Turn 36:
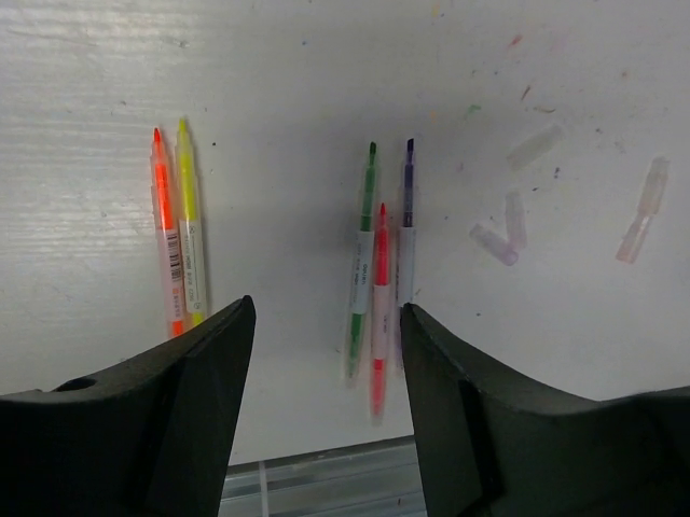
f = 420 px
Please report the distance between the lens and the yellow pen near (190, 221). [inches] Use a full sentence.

Along the camera's viewing axis, the yellow pen near (190, 221) is 8.0in out.

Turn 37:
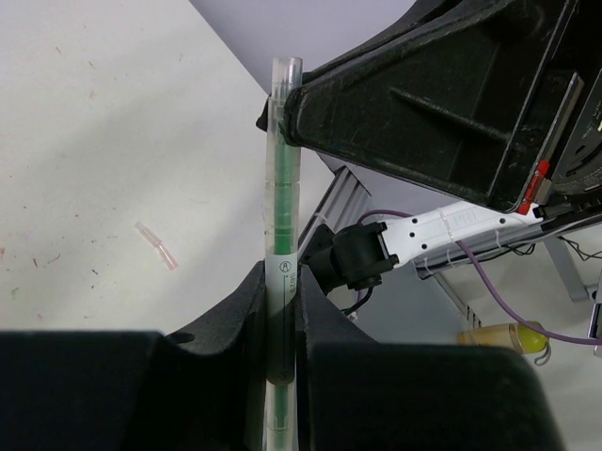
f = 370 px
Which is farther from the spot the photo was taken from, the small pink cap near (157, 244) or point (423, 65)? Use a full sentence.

Of the pair the small pink cap near (157, 244) and point (423, 65), the one farther out is the small pink cap near (157, 244).

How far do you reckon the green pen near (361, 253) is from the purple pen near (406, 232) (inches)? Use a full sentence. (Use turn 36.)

Taking depth into account, the green pen near (361, 253) and the purple pen near (406, 232) are 1.1in apart.

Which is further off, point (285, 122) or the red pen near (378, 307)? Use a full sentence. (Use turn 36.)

Depth comparison of point (285, 122) and the red pen near (378, 307): the farther is the red pen near (378, 307).

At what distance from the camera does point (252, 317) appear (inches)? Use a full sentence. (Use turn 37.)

Point (252, 317) sits 3.6in from the camera.

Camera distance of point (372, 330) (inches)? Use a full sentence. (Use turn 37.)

Point (372, 330) sits 26.1in from the camera.

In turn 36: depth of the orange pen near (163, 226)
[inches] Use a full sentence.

The orange pen near (163, 226) is at a depth of 7.9in.

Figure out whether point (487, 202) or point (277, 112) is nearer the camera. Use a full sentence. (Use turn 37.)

Of the two, point (277, 112) and point (487, 202), the one nearest the camera is point (277, 112).

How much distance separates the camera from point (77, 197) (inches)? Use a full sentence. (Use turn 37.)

Seen from the camera, point (77, 197) lies at a depth of 15.5in.

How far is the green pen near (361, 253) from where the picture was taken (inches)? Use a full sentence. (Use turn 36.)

Looking through the camera, the green pen near (361, 253) is about 9.2in away.

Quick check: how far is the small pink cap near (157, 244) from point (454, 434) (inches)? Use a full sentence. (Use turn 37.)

The direct distance between the small pink cap near (157, 244) and point (454, 434) works out to 17.6in.

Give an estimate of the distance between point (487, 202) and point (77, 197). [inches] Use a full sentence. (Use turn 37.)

distance from point (487, 202) to point (77, 197) is roughly 15.9in

